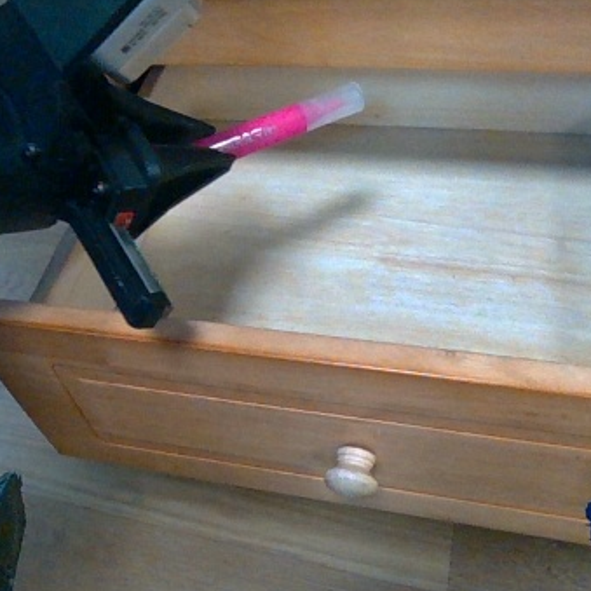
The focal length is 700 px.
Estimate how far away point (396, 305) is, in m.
0.401
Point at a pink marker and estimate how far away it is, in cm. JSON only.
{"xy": [312, 114], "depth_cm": 35.7}
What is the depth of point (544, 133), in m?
0.460
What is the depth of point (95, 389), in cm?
33.3
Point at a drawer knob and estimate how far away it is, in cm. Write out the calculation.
Pixel: (351, 480)
Edge pixels: (351, 447), (351, 497)
Apparent size = 497 − 447 = 50 px
Real size ≈ 2.2 cm
Distance from the camera = focal length × real size / apparent size = 700 × 2.2 / 50 = 30.8 cm
